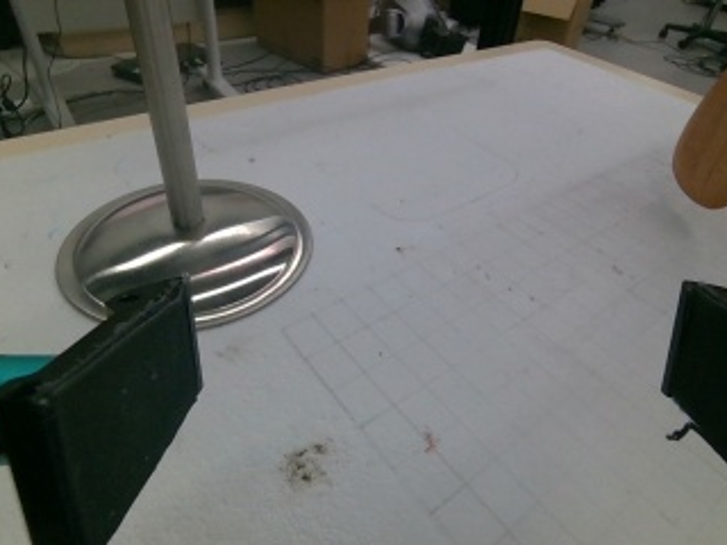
> With the spot at pixel (271, 253) as zero, what's the depth of the spot at pixel (96, 148)?
[A] 16.7 inches [B] 35.3 inches [C] 7.9 inches [D] 3.7 inches
[D]
> With the spot at pixel (251, 407) as zero, what's the depth of the spot at pixel (269, 316)?
[A] 6.8 inches [B] 4.3 inches [C] 1.7 inches [D] 2.7 inches
[C]
> With the spot at pixel (262, 491) as zero, what's the depth of the spot at pixel (148, 248)?
[A] 3.8 inches [B] 1.4 inches [C] 2.3 inches [D] 6.1 inches
[A]
> From this vantage point, how far off is the spot at pixel (703, 178)?
[A] 5.7 inches [B] 8.6 inches [C] 13.1 inches
[C]
> Estimate the true distance between the spot at pixel (251, 407) and the spot at pixel (703, 178).
[A] 21.2 inches [B] 13.0 inches [C] 8.0 inches
[B]
> How far would I have to move to get from the spot at pixel (262, 491) to the spot at pixel (269, 316) in a straight line?
[A] 3.9 inches [B] 2.8 inches [C] 5.4 inches
[A]
> How far does the spot at pixel (148, 248) sit from the spot at pixel (96, 148)?
[A] 9.3 inches [B] 6.4 inches
[B]
